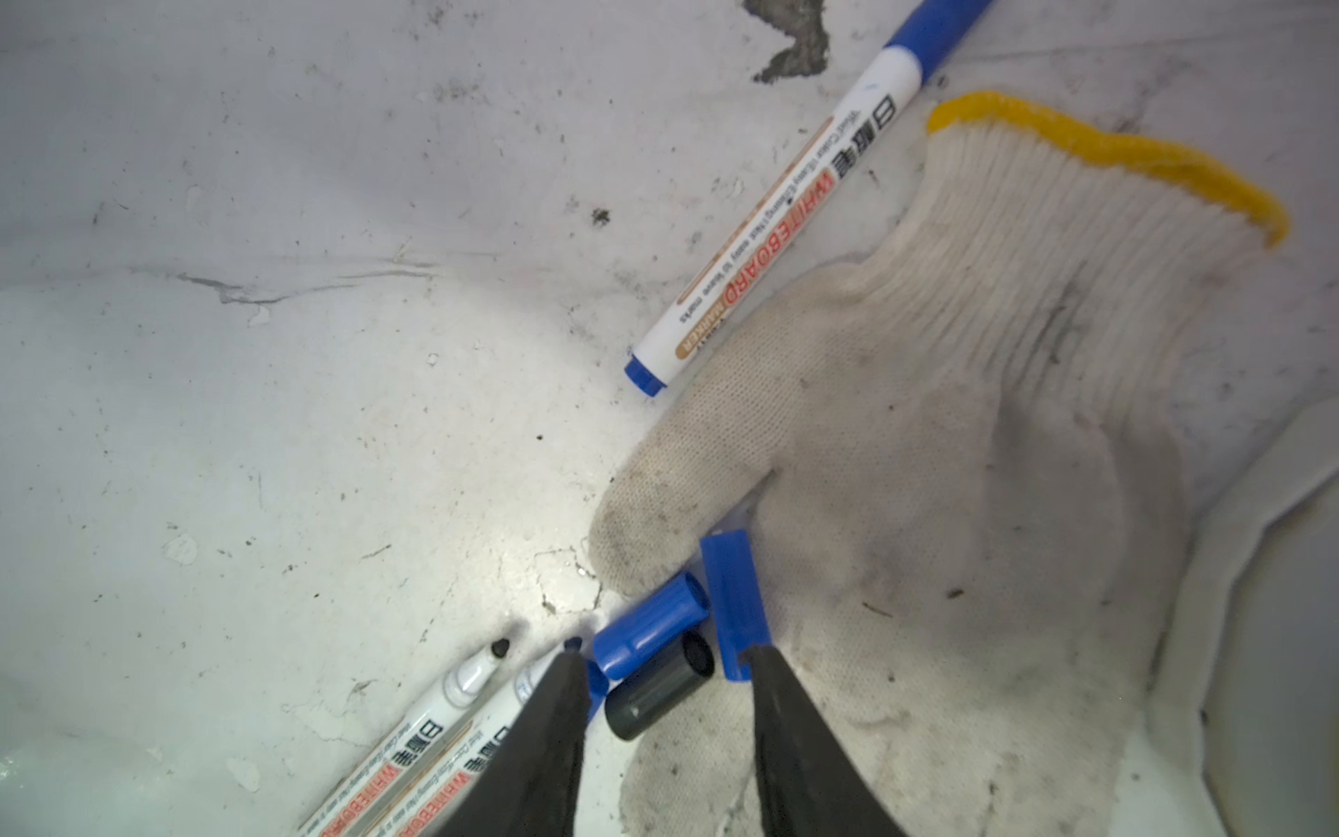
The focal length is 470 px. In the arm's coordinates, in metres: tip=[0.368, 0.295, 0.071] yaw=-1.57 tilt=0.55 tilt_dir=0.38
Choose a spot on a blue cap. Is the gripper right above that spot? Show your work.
Blue cap: pixel (676, 605)
Going straight down, the gripper lands at: (685, 605)
Offset right in the picture ~ -0.003 m
Offset up in the picture ~ -0.001 m
Picture right, in the arm's axes = (cos(yaw), sin(yaw)) = (cos(-1.57), sin(-1.57)) = (0.001, -1.000)
Picture up, in the arm's axes = (-sin(yaw), cos(yaw)) = (1.000, 0.001)
Move = offset right * picture right + offset up * picture up = -0.003 * (0.001, -1.000) + (-0.001) * (1.000, 0.001) = (-0.001, 0.003) m
Goal = tip + move = (0.368, 0.295) + (-0.001, 0.003) = (0.367, 0.298) m
Distance to move = sqrt((-0.001)**2 + 0.003**2) = 0.003 m
Lined up (within 0.02 m)? 0.003 < 0.02, so yes
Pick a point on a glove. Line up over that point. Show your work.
Glove: pixel (932, 399)
Going straight down, the gripper lands at: (685, 605)
Offset right in the picture ~ 0.063 m
Offset up in the picture ~ 0.053 m
Picture right, in the arm's axes = (cos(yaw), sin(yaw)) = (cos(-1.57), sin(-1.57)) = (0.001, -1.000)
Picture up, in the arm's axes = (-sin(yaw), cos(yaw)) = (1.000, 0.001)
Move = offset right * picture right + offset up * picture up = 0.063 * (0.001, -1.000) + 0.053 * (1.000, 0.001) = (0.053, -0.063) m
Goal = tip + move = (0.368, 0.295) + (0.053, -0.063) = (0.421, 0.232) m
Distance to move = sqrt(0.053**2 + (-0.063)**2) = 0.082 m
Lined up to begin with (within 0.02 m)? 0.082 >= 0.02, so no
